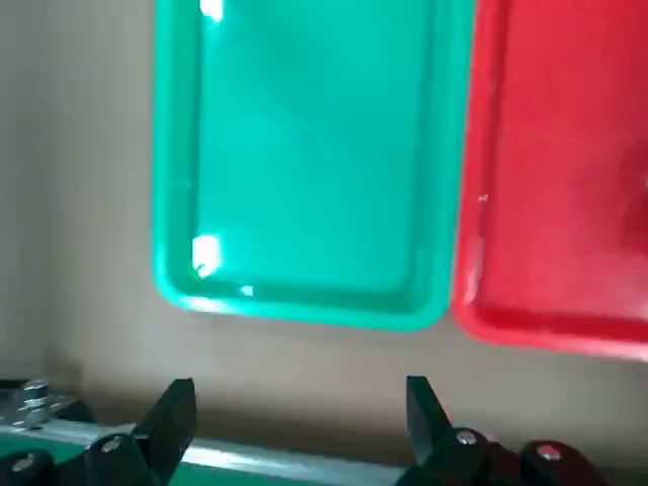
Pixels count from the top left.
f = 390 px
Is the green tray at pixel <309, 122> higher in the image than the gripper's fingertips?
yes
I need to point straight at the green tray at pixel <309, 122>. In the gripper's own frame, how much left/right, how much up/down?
left 7mm / up 141mm
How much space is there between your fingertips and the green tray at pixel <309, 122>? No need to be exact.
around 253mm
